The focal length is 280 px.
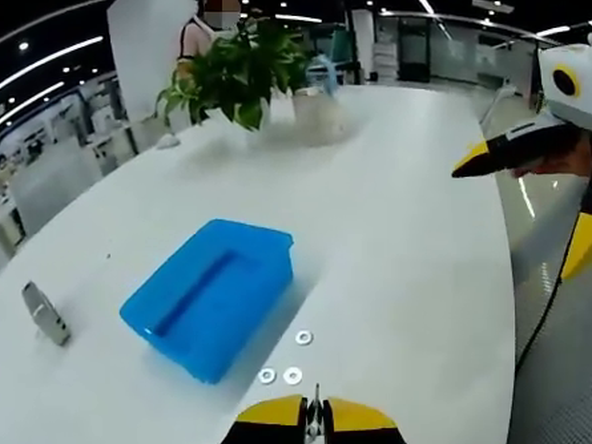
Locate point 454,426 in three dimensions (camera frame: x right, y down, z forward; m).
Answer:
(0.122, 0.155, 0.149)

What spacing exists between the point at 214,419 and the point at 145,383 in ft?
0.30

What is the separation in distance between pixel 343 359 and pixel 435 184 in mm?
356

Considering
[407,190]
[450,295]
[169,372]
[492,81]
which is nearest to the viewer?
[169,372]

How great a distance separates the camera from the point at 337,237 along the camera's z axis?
14.21 inches

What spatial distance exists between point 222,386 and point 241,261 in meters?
0.16

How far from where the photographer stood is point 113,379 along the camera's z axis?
22.4 centimetres

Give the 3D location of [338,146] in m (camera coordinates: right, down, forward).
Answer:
(0.096, -0.177, 0.635)

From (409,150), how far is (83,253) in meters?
0.73

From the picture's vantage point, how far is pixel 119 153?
10.379 ft

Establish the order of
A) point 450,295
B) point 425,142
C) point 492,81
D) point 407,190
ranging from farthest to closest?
point 492,81, point 425,142, point 407,190, point 450,295

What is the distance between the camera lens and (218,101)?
1.946ft

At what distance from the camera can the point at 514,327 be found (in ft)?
0.67

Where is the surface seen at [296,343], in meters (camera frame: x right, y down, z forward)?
(-0.001, 0.112, 0.243)

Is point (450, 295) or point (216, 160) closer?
point (450, 295)

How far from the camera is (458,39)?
4.39m

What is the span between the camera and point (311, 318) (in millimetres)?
264

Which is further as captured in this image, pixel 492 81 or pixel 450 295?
pixel 492 81

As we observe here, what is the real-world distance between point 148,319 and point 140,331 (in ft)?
0.18

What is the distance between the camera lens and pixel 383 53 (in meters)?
5.14

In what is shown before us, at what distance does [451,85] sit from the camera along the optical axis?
491.3cm

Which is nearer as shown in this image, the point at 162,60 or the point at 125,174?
the point at 125,174

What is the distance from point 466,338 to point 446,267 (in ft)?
0.31
